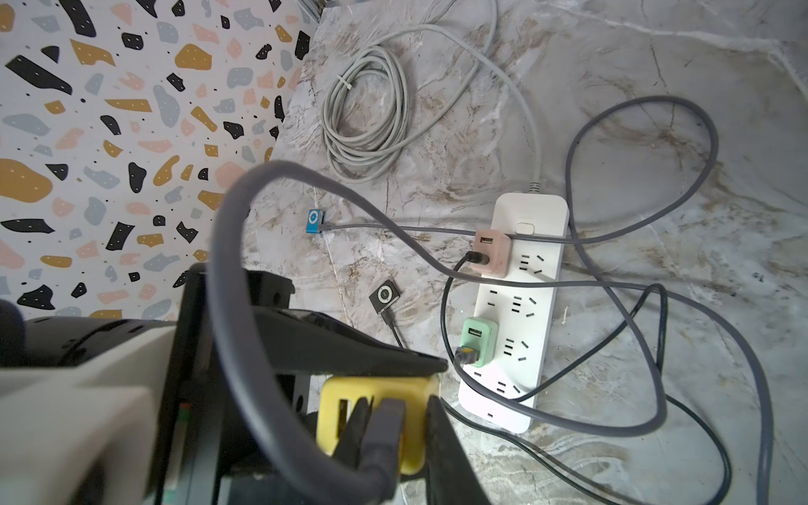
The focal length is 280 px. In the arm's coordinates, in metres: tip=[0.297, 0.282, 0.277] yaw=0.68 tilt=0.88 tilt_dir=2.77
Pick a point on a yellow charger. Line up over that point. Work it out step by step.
Yellow charger: at (372, 389)
Where the gripper would land: (517, 361)
Error right in the image ≈ -0.009 m
Error up in the image ≈ 0.006 m (measured in the arm's xy plane; from this camera angle, the point appears below the landing spot)
Image right, in the arm's axes = (cos(yaw), sin(yaw)) = (cos(0.68), sin(0.68)) = (0.778, 0.629)
Image up, in the arm's axes = (-sin(yaw), cos(yaw)) = (-0.629, 0.778)
Move = error right × image right + error up × image up = -0.009 × (0.778, 0.629) + 0.006 × (-0.629, 0.778) = (-0.011, -0.001) m
Target = tip + move = (0.297, 0.282) + (-0.011, -0.001) = (0.286, 0.281) m
Distance to move = √((-0.011)² + (-0.001)²) = 0.011 m
Already lined up (within 0.02 m)? 0.011 < 0.02, so yes
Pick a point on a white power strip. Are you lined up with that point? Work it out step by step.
White power strip: at (520, 314)
Where the gripper would land: (517, 361)
Error right in the image ≈ 0.007 m
Error up in the image ≈ 0.043 m
Image right, in the arm's axes = (cos(yaw), sin(yaw)) = (cos(0.68), sin(0.68)) = (0.778, 0.629)
Image up, in the arm's axes = (-sin(yaw), cos(yaw)) = (-0.629, 0.778)
Move = error right × image right + error up × image up = 0.007 × (0.778, 0.629) + 0.043 × (-0.629, 0.778) = (-0.022, 0.038) m
Target = tip + move = (0.297, 0.282) + (-0.022, 0.038) = (0.275, 0.320) m
Distance to move = √((-0.022)² + 0.038²) = 0.044 m
Lined up (within 0.02 m)? 0.044 ≥ 0.02, so no
